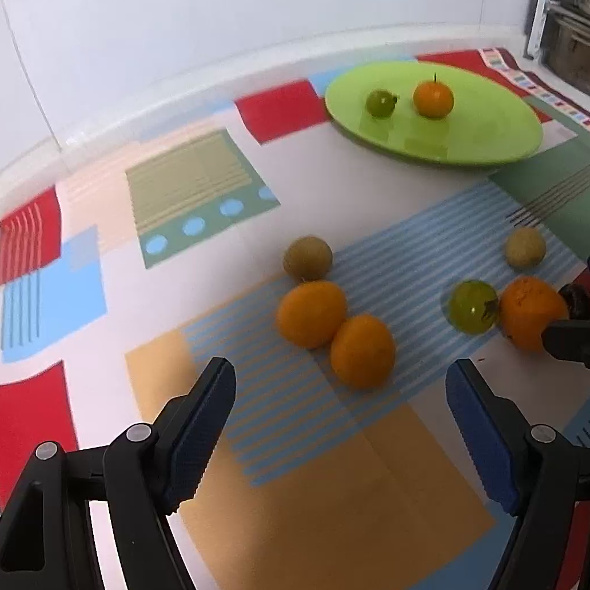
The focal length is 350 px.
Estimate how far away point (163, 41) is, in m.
0.24
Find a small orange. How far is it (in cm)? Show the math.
Location: (311, 313)
Opposite edges: (291, 342), (331, 283)
Apparent span = √((331 − 291)² + (342 − 283)²) = 71 px
Actual span ≈ 3.5 cm
Distance from the camera = focal length × actual span ÷ apparent span = 350 × 3.5 ÷ 71 = 17.3 cm
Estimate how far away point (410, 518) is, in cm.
12.7
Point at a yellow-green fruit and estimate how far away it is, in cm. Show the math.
Location: (308, 256)
Opposite edges: (283, 258), (333, 258)
Apparent span = 333 − 283 = 50 px
Actual span ≈ 2.7 cm
Distance from the camera = focal length × actual span ÷ apparent span = 350 × 2.7 ÷ 50 = 18.9 cm
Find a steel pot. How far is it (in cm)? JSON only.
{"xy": [581, 55], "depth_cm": 37.0}
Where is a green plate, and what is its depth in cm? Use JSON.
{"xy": [489, 127], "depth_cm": 30.0}
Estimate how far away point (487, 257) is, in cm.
21.3
